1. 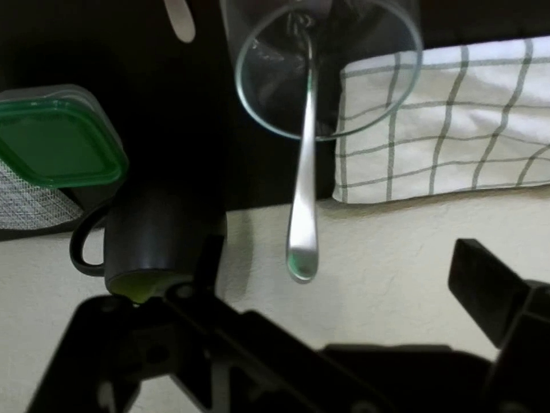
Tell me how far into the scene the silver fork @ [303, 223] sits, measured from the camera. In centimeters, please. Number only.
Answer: 18
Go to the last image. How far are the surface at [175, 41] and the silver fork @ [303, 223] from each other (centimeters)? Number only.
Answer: 16
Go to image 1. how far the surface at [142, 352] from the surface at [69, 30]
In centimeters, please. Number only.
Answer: 23
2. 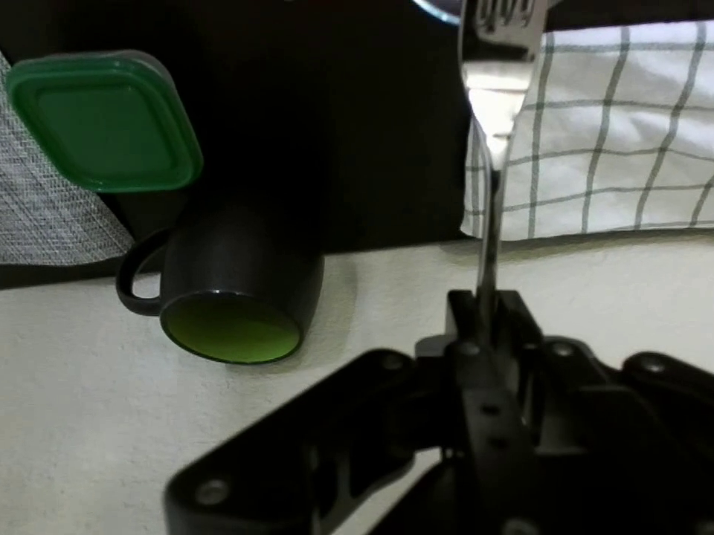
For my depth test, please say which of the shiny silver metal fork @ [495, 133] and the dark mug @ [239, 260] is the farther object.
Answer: dark mug
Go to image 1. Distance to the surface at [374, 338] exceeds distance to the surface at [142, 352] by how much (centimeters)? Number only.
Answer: 26
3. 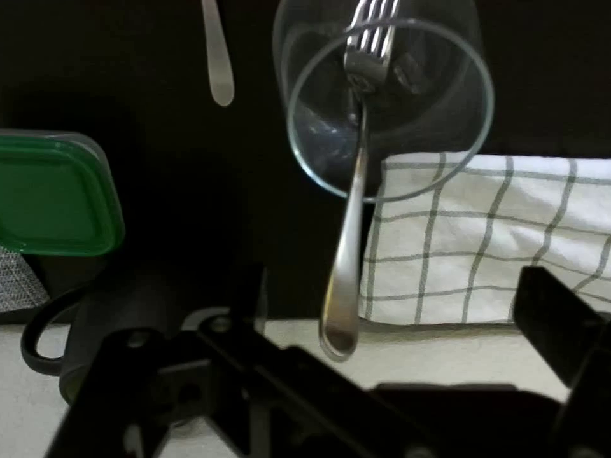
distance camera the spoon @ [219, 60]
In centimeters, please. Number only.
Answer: 26
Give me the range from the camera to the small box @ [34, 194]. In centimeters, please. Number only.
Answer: 28
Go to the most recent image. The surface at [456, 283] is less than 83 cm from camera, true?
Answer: Yep.
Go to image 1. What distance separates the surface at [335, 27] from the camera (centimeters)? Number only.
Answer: 21
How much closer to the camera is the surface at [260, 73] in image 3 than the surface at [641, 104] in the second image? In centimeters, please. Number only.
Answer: 5
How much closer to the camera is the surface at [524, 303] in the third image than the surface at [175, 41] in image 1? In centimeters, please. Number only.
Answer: 11
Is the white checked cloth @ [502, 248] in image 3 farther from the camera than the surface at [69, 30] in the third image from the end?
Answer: Yep.
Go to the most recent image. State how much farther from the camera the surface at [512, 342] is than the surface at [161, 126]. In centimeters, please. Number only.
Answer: 11
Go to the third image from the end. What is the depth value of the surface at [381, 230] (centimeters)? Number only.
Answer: 41
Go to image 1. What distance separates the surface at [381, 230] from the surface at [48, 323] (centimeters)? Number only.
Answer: 35
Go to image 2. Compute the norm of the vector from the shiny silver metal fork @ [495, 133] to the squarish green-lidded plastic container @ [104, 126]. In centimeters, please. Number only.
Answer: 24
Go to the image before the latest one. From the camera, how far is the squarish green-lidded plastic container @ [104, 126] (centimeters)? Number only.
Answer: 31
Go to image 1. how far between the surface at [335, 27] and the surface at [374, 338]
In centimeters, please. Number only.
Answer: 26
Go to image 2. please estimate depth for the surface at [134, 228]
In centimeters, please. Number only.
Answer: 44
